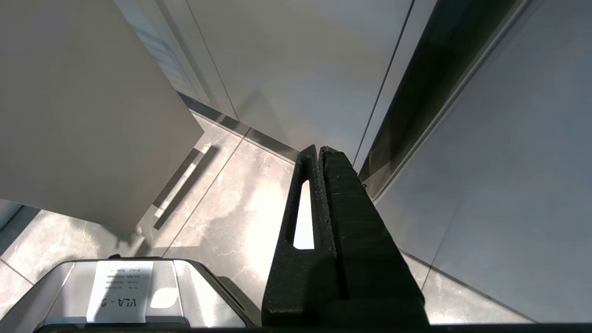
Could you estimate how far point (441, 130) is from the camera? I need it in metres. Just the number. 0.343
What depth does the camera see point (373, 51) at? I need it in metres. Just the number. 0.337
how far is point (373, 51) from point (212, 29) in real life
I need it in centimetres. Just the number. 27.6
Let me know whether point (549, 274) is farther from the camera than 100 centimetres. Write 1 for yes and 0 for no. 0
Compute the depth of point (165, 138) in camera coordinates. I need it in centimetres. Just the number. 72.1
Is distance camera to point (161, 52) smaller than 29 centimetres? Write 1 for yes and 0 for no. 0
